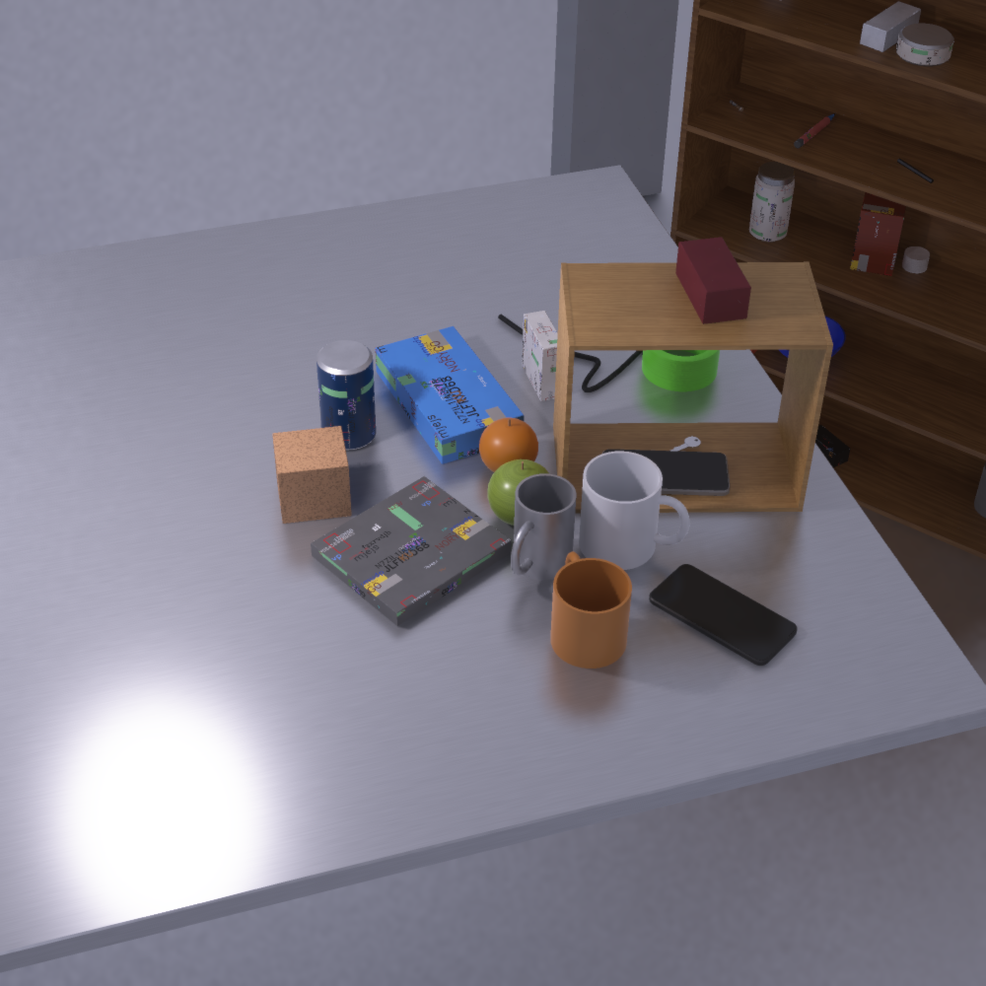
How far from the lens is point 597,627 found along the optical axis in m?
1.718

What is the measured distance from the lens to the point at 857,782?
267.5cm

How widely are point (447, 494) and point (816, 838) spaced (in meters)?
1.015

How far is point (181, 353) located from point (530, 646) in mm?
673

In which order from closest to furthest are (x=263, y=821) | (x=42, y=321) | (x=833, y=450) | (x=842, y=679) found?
1. (x=263, y=821)
2. (x=842, y=679)
3. (x=42, y=321)
4. (x=833, y=450)

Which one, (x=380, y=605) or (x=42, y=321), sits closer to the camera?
(x=380, y=605)

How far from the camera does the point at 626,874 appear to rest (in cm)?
253.8

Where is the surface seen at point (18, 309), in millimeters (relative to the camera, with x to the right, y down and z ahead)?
(-631, -245, 2224)

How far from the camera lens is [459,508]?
1913 mm

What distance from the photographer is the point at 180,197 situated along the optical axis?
3940mm

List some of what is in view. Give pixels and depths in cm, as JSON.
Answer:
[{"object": "can", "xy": [347, 391], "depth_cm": 195.3}, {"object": "box", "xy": [444, 390], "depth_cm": 204.3}]

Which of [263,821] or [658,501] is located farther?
[658,501]

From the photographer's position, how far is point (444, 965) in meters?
2.417

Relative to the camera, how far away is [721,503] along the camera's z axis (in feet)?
6.387

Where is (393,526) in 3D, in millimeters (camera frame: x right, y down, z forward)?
(-112, 37, 1889)

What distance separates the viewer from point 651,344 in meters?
1.782

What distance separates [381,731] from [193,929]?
921mm

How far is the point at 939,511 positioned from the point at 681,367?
1.229m
